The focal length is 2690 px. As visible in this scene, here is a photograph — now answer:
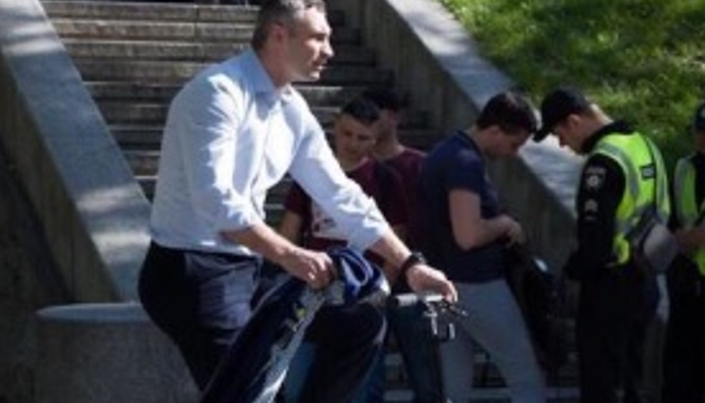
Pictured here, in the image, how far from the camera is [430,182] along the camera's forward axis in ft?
32.4

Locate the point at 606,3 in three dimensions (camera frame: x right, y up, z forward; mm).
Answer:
(1704, 1330, 17978)

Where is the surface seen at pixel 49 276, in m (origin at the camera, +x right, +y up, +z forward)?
(-1.59, -0.40, 14.22)

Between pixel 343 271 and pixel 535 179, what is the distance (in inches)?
250

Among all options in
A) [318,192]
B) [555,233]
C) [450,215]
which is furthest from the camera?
[555,233]

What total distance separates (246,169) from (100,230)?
4842 mm

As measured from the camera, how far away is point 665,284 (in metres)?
11.7

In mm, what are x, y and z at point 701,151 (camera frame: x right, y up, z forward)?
(1409, 202, 10807)

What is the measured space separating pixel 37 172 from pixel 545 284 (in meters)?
5.19

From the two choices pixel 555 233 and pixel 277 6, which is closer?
pixel 277 6

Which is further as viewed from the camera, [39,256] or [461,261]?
[39,256]

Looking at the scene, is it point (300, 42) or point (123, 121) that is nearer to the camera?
point (300, 42)

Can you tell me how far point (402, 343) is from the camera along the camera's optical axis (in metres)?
10.8

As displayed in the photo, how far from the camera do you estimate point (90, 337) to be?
35.2 ft

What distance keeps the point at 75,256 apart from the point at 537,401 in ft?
12.7

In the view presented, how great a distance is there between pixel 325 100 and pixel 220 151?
28.6 feet

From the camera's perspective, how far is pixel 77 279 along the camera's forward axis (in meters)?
13.0

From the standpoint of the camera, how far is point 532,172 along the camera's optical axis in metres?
13.9

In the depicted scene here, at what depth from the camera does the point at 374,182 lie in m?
10.8

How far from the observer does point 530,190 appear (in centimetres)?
1394

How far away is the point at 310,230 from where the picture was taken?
10.4 metres

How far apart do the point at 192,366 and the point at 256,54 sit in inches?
37.1

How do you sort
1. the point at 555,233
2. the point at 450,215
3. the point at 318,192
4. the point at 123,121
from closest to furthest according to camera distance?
the point at 318,192 → the point at 450,215 → the point at 555,233 → the point at 123,121
